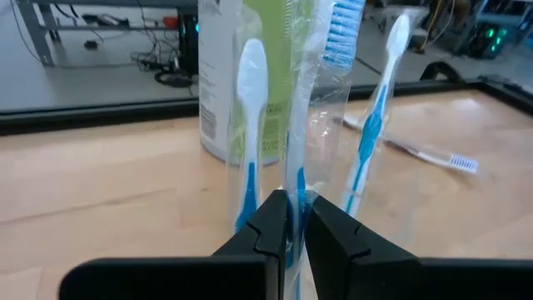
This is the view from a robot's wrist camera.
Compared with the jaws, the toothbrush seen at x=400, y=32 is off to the right.
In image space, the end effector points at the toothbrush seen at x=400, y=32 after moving up.
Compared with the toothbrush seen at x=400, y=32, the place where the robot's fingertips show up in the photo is lower.
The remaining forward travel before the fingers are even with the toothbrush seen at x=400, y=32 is 11.3cm.
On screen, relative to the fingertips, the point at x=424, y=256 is lower.
